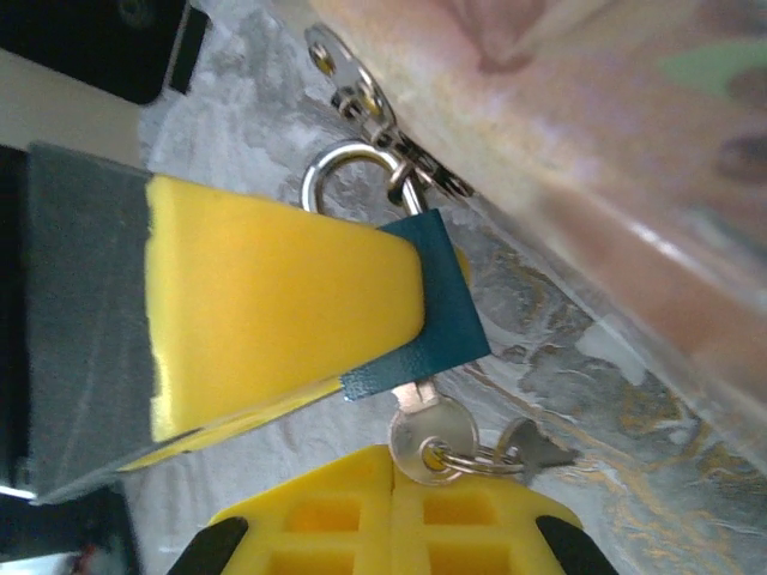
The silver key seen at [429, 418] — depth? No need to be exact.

75 mm

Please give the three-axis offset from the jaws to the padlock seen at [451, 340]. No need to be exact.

Right 9 mm / up 35 mm / back 9 mm

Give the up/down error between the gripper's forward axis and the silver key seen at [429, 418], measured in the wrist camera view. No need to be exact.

Up 21 mm

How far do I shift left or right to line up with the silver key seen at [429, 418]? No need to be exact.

Right 6 mm

